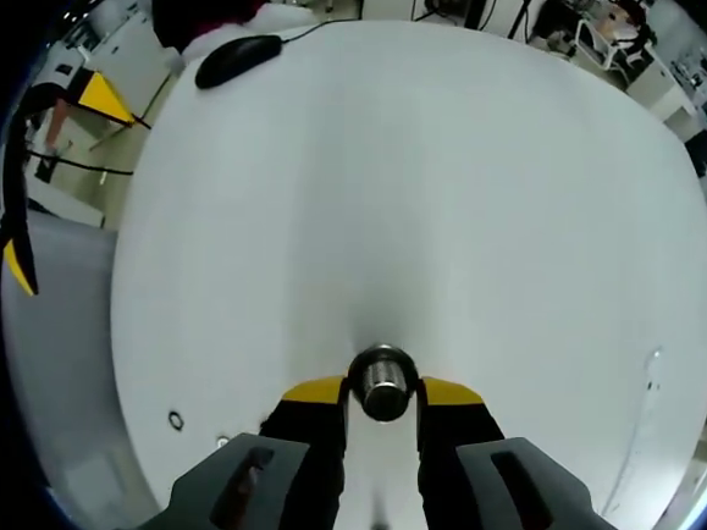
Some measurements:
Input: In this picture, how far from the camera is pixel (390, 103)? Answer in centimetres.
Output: Approximately 19.0 cm
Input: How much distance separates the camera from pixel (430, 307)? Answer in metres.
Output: Approximately 0.157 m
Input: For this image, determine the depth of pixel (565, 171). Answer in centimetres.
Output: Approximately 16.9 cm
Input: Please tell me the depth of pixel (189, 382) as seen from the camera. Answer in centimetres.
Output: Approximately 15.7 cm
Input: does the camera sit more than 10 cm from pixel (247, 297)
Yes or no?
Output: Yes
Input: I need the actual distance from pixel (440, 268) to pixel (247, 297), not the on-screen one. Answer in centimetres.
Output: Approximately 13.0 cm
